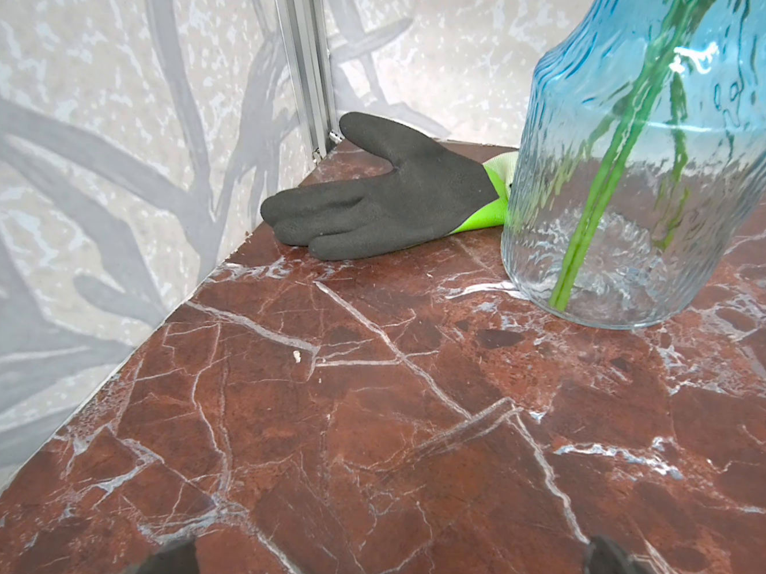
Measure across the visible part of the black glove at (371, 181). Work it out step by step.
Actual span ≈ 18.1 cm
Edge pixels: (260, 209), (466, 158)
Apparent span = √((466 - 260)² + (209 - 158)²) = 212 px
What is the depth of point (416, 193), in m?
0.316
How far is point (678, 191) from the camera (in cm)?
17.5
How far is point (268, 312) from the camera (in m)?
0.259
